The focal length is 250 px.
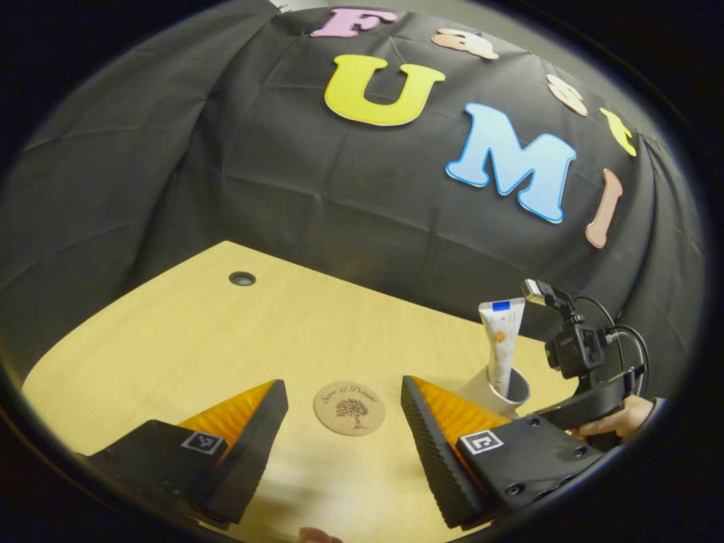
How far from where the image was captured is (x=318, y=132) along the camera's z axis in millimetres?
604

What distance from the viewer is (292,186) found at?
2.178 ft

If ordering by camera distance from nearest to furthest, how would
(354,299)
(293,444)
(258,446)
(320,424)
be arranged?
(258,446), (293,444), (320,424), (354,299)

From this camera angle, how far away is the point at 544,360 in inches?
21.45

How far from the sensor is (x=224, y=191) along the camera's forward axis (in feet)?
2.213

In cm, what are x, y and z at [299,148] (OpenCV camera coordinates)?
(-18.3, -42.4, 62.3)

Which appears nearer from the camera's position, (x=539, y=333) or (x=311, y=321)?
(x=311, y=321)

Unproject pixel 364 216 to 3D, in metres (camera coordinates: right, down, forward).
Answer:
(0.009, -0.182, 0.682)

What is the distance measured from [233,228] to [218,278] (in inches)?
13.73

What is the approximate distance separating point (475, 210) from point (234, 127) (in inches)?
33.16

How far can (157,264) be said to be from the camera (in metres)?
0.756

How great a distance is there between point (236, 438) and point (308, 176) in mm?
717

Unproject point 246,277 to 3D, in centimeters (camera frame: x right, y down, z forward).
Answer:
(-25.8, 1.3, 49.6)

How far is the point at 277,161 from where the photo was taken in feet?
2.093

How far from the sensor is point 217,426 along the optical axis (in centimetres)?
7.1

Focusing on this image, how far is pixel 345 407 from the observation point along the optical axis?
274 millimetres

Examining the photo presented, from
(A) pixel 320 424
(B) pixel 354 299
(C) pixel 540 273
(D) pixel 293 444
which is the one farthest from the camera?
(C) pixel 540 273

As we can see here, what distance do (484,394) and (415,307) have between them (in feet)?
1.346

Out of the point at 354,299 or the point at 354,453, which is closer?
the point at 354,453

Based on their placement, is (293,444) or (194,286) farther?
(194,286)

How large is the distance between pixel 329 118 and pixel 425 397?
77.7cm

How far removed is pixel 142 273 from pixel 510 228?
138.5 centimetres

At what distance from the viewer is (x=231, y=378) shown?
0.816ft
